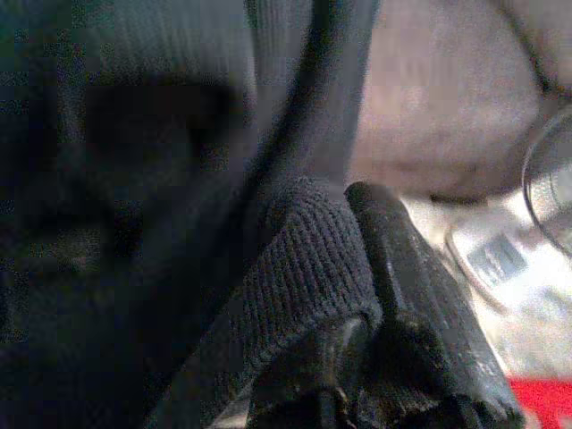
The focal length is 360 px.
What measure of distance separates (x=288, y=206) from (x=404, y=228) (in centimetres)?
2.3

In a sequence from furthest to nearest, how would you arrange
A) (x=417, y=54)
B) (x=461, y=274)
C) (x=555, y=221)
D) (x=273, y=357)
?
(x=461, y=274) > (x=555, y=221) > (x=417, y=54) > (x=273, y=357)

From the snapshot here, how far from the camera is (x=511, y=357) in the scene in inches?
32.67

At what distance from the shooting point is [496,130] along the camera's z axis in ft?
2.112

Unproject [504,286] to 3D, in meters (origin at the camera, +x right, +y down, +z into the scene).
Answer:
(0.525, 0.178, 0.863)

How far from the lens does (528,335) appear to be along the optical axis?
86.3 cm

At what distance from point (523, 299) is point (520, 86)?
1.710ft

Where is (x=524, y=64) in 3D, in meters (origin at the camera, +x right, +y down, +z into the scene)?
(0.415, -0.258, 0.623)

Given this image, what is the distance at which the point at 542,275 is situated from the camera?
889 mm

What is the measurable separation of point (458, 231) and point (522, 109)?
36.7cm

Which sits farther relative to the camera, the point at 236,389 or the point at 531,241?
the point at 531,241

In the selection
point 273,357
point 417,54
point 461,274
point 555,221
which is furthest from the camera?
point 461,274

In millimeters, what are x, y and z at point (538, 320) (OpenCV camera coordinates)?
(625, 267, 888)

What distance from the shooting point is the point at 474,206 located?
0.994 metres

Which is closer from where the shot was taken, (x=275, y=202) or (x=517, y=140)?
(x=275, y=202)

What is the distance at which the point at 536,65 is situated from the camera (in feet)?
2.048

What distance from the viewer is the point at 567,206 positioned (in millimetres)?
685

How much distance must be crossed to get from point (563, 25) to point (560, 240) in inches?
15.52

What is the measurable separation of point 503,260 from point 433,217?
19.3cm

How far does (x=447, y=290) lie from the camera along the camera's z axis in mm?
62

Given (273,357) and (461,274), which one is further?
(461,274)

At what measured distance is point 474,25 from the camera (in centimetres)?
63.9

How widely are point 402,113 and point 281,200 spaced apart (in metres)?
0.581
